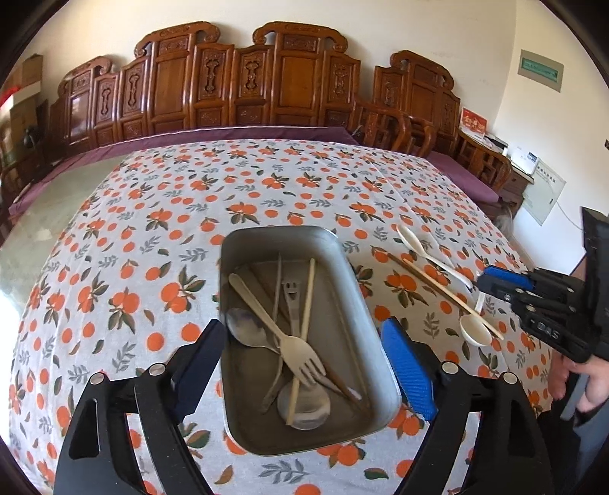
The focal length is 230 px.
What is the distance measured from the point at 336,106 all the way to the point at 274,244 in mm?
1192

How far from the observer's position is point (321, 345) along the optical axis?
0.216 metres

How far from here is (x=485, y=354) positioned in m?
0.216

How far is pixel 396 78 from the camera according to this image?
1.018 meters

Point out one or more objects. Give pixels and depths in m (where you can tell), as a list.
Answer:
- smiley-faced utensil (291,295): 0.245 m
- long-handled ladle spoon (474,331): 0.225 m
- chopstick (303,335)
- pale fork (280,333): 0.196 m
- metal tray (335,266): 0.254 m
- white spoon (413,241): 0.343 m

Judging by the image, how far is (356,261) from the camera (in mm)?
302

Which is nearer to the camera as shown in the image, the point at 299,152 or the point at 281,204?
the point at 281,204

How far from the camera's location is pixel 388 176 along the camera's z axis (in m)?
0.524

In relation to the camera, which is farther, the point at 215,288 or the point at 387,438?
the point at 215,288

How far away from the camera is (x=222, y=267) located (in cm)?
20.8

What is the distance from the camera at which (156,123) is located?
0.944m

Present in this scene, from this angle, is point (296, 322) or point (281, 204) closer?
point (296, 322)

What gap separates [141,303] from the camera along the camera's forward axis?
0.704ft

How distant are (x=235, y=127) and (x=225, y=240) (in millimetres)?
1052

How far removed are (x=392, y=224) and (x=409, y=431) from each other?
31.5cm

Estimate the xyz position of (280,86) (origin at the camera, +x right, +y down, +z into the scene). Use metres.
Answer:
(-0.126, -0.910, 0.987)

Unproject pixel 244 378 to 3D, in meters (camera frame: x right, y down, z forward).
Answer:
(-0.053, 0.105, 0.183)

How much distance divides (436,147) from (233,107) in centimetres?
130.2
